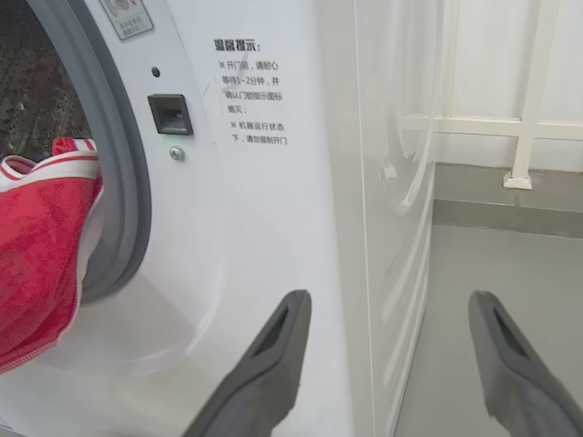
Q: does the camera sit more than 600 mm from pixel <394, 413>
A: No
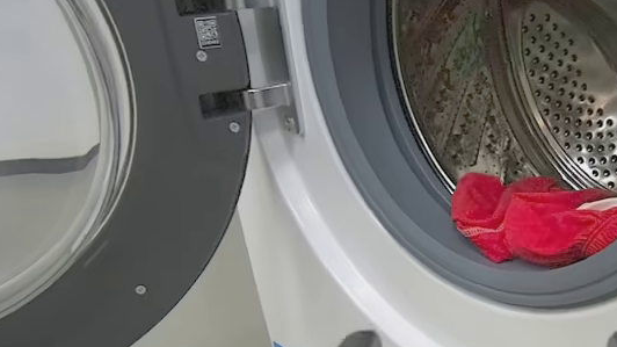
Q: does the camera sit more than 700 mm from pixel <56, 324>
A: No
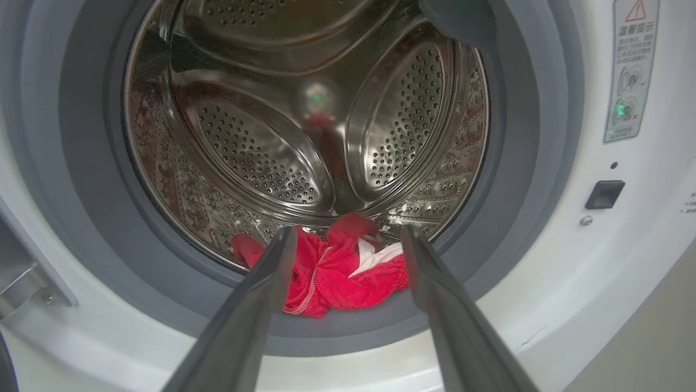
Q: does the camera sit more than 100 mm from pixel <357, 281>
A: Yes
